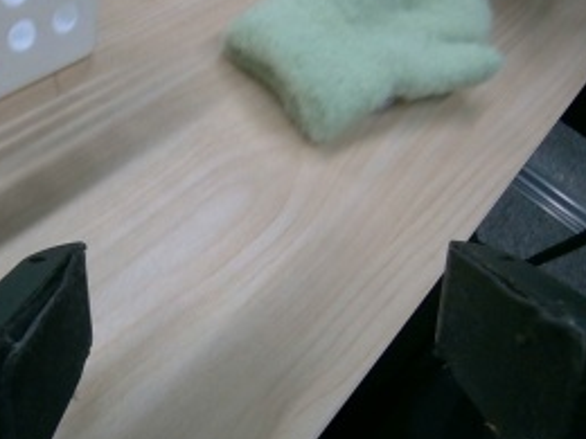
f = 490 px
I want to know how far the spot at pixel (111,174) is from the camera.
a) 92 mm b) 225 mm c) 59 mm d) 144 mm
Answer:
d)
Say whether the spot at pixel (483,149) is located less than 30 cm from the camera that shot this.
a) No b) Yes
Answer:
b)
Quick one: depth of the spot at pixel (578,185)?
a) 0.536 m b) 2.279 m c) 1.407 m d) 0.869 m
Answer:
c)
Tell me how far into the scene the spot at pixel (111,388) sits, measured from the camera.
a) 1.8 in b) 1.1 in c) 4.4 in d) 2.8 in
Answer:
c)
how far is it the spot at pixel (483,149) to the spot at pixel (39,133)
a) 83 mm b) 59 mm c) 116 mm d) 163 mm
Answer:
d)
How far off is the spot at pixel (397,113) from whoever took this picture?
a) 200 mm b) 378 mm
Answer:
a)
